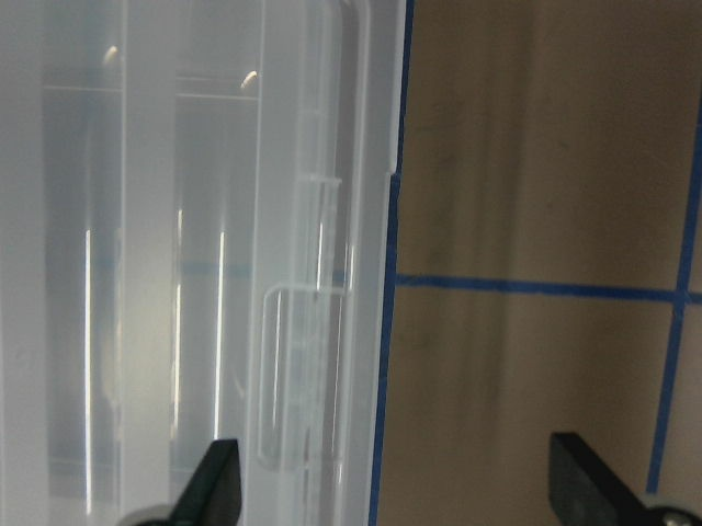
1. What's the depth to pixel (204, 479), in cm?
about 12.1 centimetres
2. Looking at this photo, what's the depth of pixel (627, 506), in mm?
about 109 millimetres
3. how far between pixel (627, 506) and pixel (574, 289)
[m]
about 0.333 metres
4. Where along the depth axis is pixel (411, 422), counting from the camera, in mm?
about 434 millimetres
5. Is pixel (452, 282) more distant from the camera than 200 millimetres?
yes
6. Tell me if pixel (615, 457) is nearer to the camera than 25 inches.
yes
